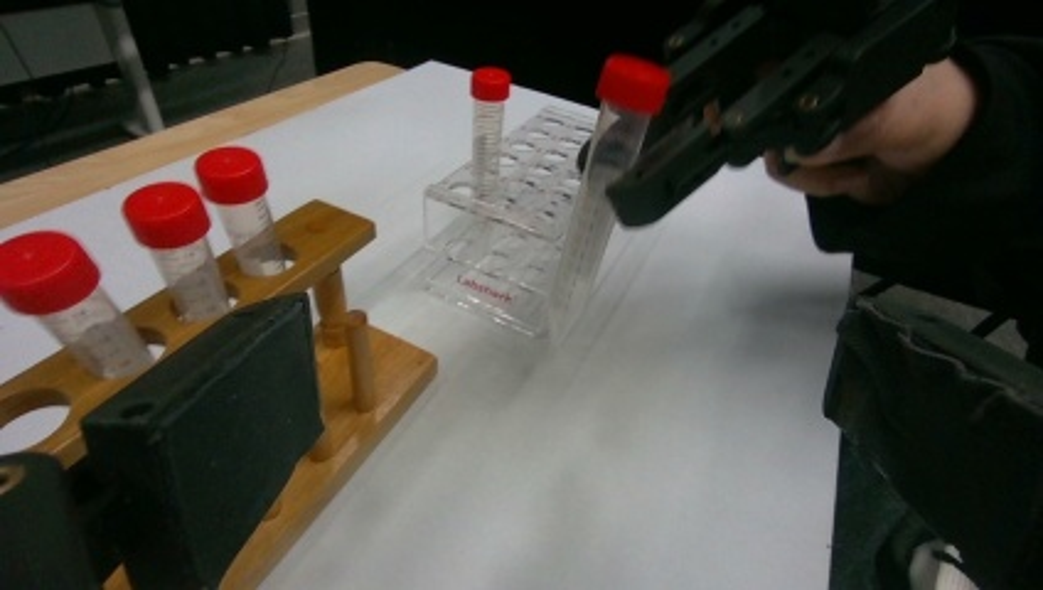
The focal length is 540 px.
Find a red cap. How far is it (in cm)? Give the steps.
Pixel: (47, 269)
Endpoints: (50, 232), (50, 313)
Size in the image = 313 - 232 = 81 px
Physical size ≈ 2.1 cm
Depth = focal length · physical size / size in the image = 540 · 2.1 / 81 = 14.0 cm
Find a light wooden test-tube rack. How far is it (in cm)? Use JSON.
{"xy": [360, 414], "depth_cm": 24.5}
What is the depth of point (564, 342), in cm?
31.5
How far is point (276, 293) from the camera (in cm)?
19.9
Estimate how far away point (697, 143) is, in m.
0.18
